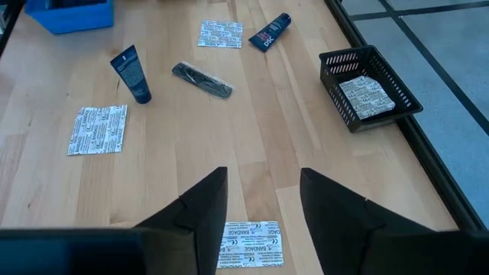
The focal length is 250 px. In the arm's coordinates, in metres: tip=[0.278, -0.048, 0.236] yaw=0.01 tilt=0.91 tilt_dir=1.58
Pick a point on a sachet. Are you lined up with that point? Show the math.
Sachet: pixel (248, 244)
Going straight down, the gripper lands at: (248, 251)
Gap right in the image ≈ 0.000 m
Gap up in the image ≈ 0.008 m
Image right, in the arm's axes = (cos(yaw), sin(yaw)) = (cos(0.01), sin(0.01)) = (1.000, 0.010)
Image up, in the arm's axes = (-sin(yaw), cos(yaw)) = (-0.010, 1.000)
Move = gap right × image right + gap up × image up = 0.000 × (1.000, 0.010) + 0.008 × (-0.010, 1.000) = (0.000, 0.008) m
Goal = tip + move = (0.278, -0.048) + (0.000, 0.008) = (0.278, -0.040) m
Distance to move = √(0.000² + 0.008²) = 0.008 m
Lined up (within 0.02 m)? 0.008 < 0.02, so yes
